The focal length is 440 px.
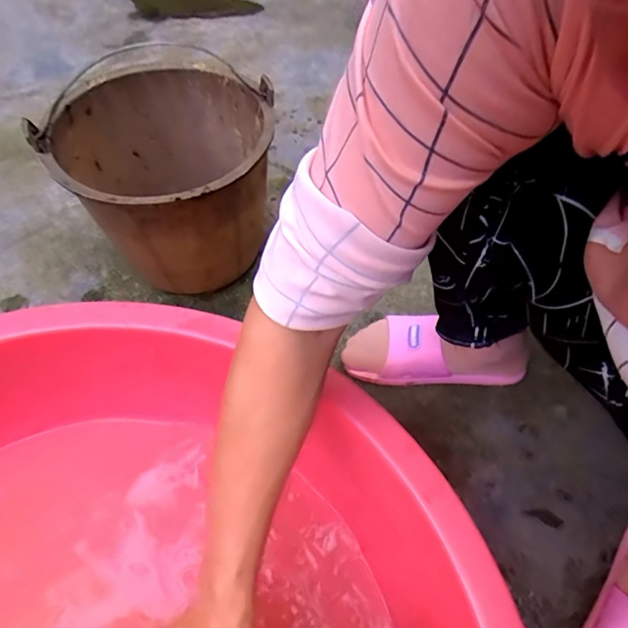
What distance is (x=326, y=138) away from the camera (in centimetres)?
24.5

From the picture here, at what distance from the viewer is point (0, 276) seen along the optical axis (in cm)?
72.3

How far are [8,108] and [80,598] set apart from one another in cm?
116.4

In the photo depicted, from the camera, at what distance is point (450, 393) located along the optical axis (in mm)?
578

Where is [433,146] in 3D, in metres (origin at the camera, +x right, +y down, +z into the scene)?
(0.054, -0.075, 0.200)

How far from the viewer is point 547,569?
0.457 metres

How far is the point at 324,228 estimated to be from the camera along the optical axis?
0.783 ft

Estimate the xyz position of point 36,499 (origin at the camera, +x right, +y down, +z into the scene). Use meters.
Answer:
(-0.295, 0.197, 0.465)

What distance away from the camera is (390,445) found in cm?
36.8

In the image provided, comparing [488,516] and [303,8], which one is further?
[303,8]

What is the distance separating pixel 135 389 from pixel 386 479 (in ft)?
0.964

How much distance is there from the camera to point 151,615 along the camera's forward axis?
15.91 inches

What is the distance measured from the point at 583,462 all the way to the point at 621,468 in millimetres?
43

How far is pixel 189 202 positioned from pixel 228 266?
0.151m

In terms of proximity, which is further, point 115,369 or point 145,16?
point 145,16

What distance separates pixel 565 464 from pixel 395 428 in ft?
0.975

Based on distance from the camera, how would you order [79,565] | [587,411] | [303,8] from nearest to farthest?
[79,565] < [587,411] < [303,8]

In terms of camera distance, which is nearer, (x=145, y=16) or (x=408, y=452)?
(x=408, y=452)

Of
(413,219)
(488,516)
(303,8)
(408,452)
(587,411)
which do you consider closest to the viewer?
(413,219)

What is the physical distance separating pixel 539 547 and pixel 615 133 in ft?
1.482

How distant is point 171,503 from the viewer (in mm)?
460

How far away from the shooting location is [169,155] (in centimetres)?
74.1

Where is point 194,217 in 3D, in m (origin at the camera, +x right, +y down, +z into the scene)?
(-0.143, -0.115, 0.537)
